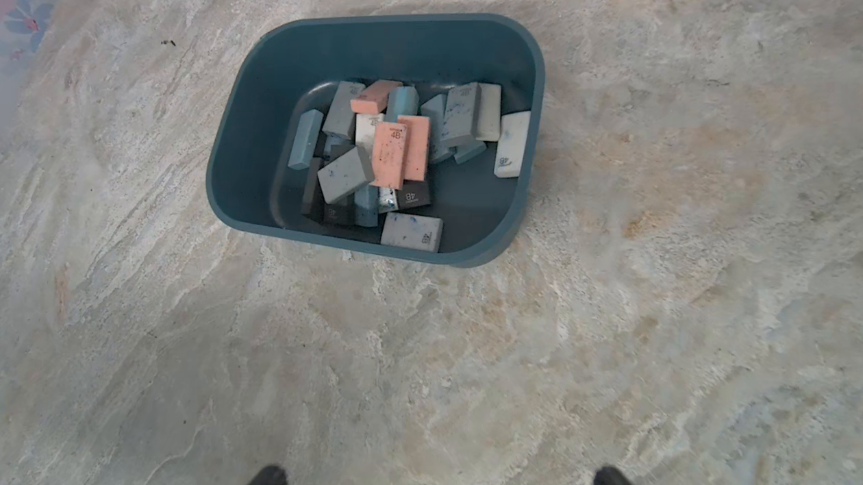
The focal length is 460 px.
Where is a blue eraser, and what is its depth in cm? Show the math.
Location: (309, 122)
Edge pixels: (297, 169), (313, 109)
Size in the image = √((313 − 297)² + (169 − 109)²) = 62 px
Real size ≈ 4.8 cm
Depth = focal length × real size / size in the image = 460 × 4.8 / 62 = 35.6 cm
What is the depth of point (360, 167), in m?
0.328
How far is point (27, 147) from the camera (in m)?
0.541
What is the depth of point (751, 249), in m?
0.285
